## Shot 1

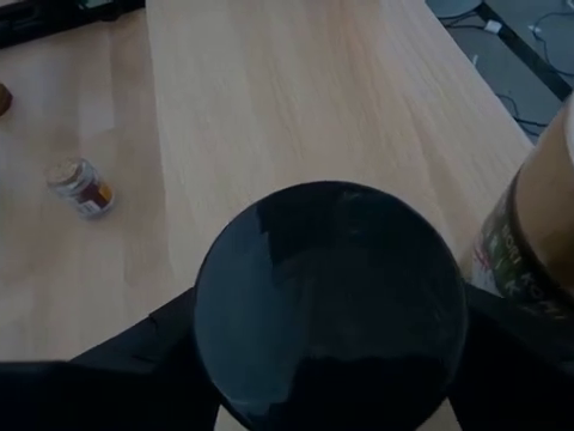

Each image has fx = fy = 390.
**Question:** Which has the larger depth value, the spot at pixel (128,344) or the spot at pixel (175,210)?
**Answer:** the spot at pixel (175,210)

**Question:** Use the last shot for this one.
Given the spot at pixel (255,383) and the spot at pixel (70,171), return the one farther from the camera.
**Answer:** the spot at pixel (70,171)

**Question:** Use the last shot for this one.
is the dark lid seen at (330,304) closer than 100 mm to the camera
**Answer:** yes

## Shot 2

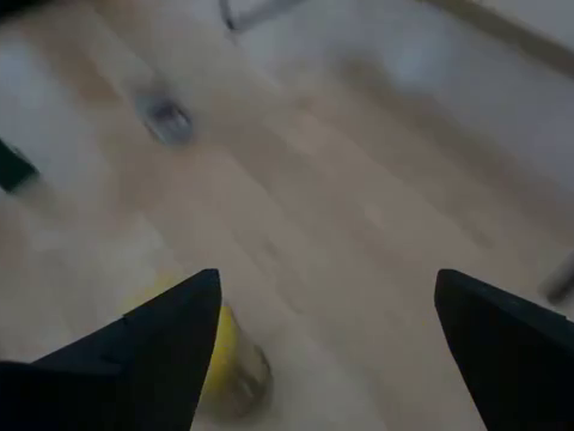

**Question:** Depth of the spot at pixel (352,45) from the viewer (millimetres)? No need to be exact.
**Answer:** 397 mm

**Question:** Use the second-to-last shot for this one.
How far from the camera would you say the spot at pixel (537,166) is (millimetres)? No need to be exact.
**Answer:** 81 mm

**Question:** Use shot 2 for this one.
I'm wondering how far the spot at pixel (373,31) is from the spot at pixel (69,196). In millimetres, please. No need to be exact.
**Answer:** 338 mm

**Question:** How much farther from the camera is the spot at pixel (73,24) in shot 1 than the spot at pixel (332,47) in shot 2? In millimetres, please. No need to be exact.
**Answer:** 174 mm

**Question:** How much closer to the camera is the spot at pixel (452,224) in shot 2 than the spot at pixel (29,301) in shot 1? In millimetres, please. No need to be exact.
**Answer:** 81 mm

